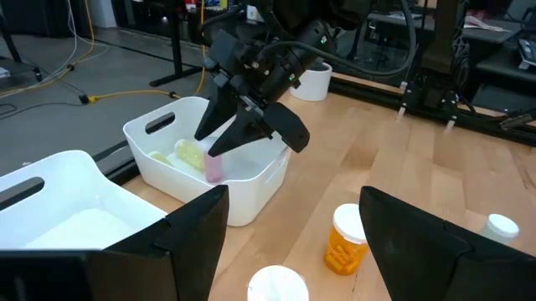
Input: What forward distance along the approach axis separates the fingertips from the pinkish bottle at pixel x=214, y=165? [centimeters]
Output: About 23.7 centimeters.
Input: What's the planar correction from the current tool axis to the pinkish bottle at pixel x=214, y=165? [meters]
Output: 0.085 meters left, 0.083 meters down.
